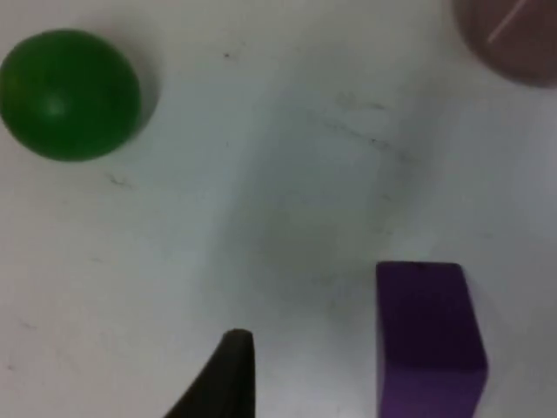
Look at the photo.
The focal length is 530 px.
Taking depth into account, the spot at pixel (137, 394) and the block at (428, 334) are 3.9 inches apart.
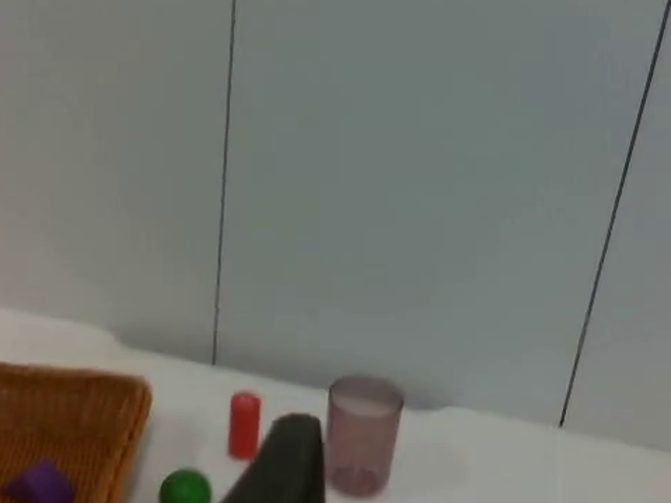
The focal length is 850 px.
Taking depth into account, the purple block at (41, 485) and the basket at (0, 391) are 5.1 inches apart.
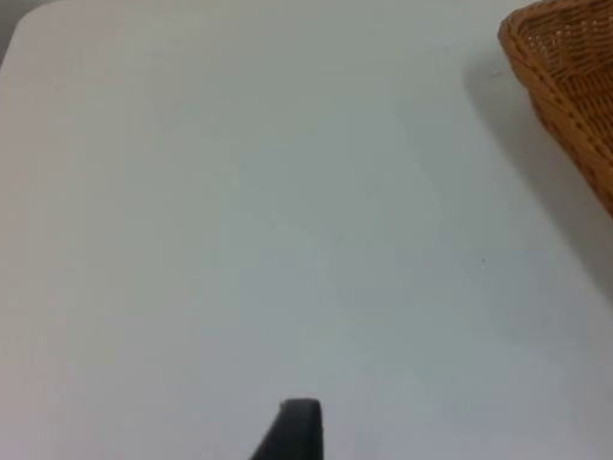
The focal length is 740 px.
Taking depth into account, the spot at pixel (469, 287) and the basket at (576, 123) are 5.1 inches apart.
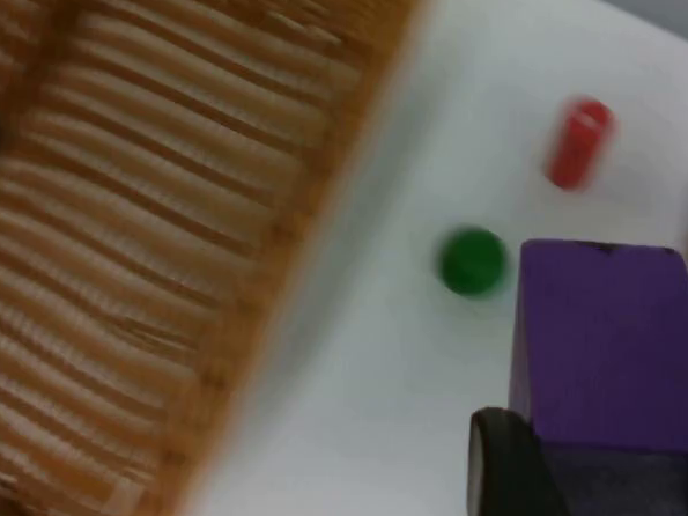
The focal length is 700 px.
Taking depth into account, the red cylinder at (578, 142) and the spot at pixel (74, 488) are 14.4 inches apart.
